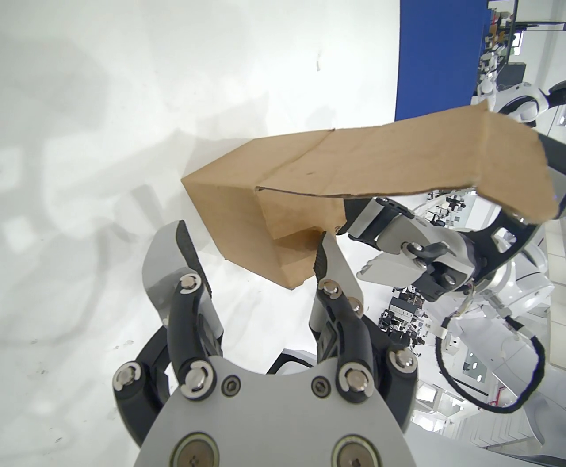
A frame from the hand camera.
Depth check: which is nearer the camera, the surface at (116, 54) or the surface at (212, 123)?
the surface at (116, 54)
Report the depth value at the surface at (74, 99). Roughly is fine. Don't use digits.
ninety-seven millimetres
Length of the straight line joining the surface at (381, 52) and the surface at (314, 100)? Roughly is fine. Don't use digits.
two hundred fifteen millimetres
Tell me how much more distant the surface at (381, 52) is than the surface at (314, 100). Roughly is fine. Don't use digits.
eighty-nine millimetres
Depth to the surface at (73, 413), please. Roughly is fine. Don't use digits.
one hundred thirty-three millimetres
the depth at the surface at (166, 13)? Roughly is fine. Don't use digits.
one hundred thirteen millimetres
